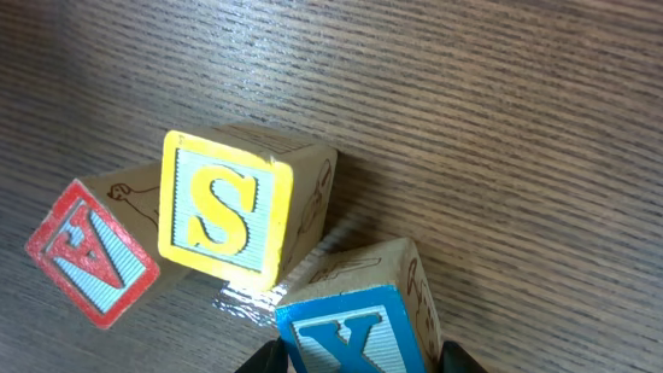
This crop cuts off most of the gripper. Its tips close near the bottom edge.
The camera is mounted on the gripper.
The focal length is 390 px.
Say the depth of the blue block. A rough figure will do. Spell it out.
Eight centimetres
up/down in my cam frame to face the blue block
Up
